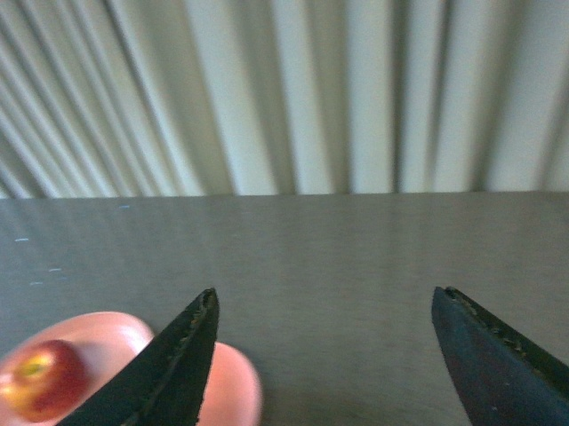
Would the plate near x=109, y=339 be cut away before the middle if you cropped the photo bit by bit from its left side?
Yes.
Which side, left or right, should the arm veer to deliberately nudge the apple near x=44, y=381?
Left.
Scanning the image from right to left, would you reach the apple near x=44, y=381 after or before the gripper?
After.
